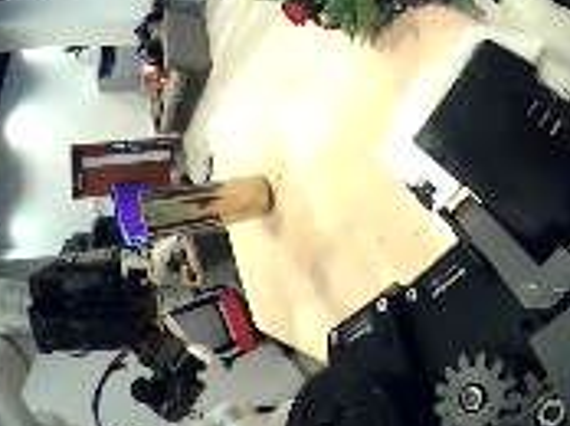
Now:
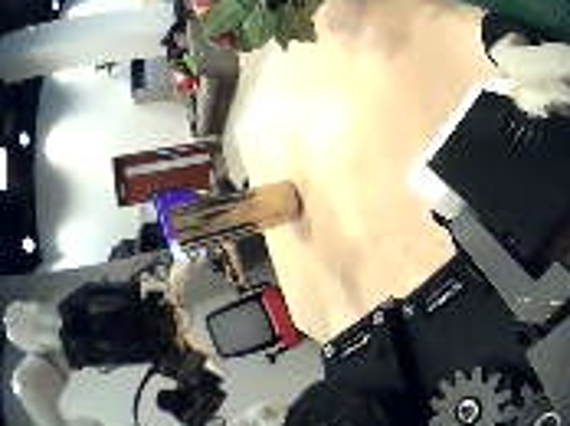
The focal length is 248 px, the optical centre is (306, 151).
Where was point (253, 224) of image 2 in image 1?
[219, 218]
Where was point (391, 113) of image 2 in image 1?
[373, 113]
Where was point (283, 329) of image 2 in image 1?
[240, 332]
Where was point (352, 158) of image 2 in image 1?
[329, 156]
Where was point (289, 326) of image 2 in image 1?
[247, 329]
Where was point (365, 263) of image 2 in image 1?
[338, 261]
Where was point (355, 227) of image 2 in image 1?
[328, 224]
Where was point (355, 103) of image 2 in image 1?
[337, 102]
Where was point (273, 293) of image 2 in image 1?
[230, 296]
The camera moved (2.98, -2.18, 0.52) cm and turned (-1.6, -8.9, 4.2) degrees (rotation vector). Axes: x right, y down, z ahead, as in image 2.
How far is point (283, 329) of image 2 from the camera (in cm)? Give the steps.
Same point in image 1: (240, 332)
Lens distortion: too large to triangulate
Depth ≈ 156.6 cm
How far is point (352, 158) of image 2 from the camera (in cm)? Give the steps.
Same point in image 1: (329, 156)
Lens distortion: small
Corrected for the turn = (329, 156) rotated by (1.6, 8.9, -4.2) degrees = (369, 146)
Shift in x = 369 - 352 = 17 px
Pixels from centre = 369 - 306 = 63 px
Depth = (focal length · move right - pixels from centre · move ahead) / shift = (248 · 2.98 - 63 · 0.52) / 17 = (739.04 - 32.76) / 17 = 706.28 / 17 = 41.5 cm
